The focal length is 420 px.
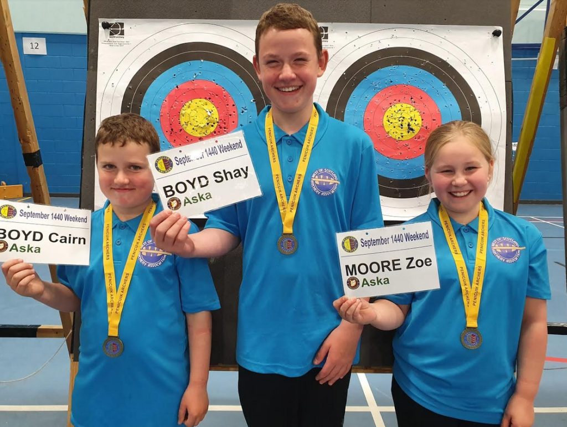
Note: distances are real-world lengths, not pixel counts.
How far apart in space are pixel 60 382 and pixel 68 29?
7157mm

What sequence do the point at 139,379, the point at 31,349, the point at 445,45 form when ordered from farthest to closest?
the point at 31,349
the point at 445,45
the point at 139,379

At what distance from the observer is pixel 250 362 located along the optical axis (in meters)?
1.20

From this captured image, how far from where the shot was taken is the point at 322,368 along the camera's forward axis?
1.19 meters

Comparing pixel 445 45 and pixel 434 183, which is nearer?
pixel 434 183

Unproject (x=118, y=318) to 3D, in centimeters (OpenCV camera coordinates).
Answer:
(-47, 30, 118)

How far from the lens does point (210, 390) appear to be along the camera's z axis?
2418 millimetres

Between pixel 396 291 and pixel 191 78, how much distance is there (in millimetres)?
1281

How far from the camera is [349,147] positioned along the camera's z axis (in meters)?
1.22

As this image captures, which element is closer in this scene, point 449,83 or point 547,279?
point 547,279

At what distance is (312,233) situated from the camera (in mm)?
1201

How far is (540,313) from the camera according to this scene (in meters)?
1.20

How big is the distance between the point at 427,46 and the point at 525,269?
110 cm

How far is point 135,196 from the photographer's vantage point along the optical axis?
1.21 m

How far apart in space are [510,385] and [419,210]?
79cm

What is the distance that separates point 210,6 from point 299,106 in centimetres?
91

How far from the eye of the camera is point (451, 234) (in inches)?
49.1

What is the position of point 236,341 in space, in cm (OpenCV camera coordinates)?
(-19, 51, 165)

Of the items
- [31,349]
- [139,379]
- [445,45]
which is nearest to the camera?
[139,379]

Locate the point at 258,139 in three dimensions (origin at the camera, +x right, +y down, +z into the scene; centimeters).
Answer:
(-7, -22, 125)

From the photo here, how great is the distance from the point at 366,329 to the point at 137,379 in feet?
2.88

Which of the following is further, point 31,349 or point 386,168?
point 31,349

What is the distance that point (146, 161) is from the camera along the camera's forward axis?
1221mm
